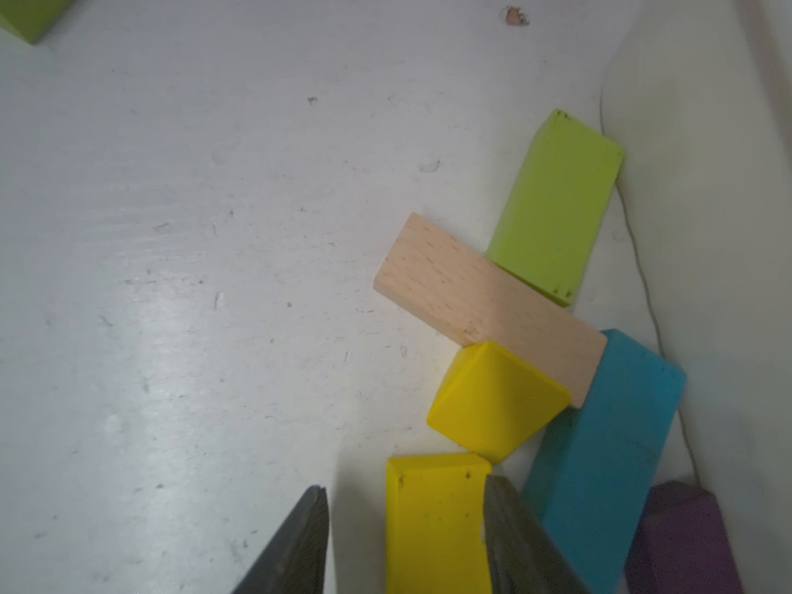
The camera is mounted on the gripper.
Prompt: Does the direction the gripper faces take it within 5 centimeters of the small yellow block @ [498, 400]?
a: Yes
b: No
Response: a: Yes

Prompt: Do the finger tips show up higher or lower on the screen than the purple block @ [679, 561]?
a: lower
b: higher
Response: b: higher

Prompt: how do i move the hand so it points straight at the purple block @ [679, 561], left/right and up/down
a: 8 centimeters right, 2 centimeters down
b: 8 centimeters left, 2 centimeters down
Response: a: 8 centimeters right, 2 centimeters down

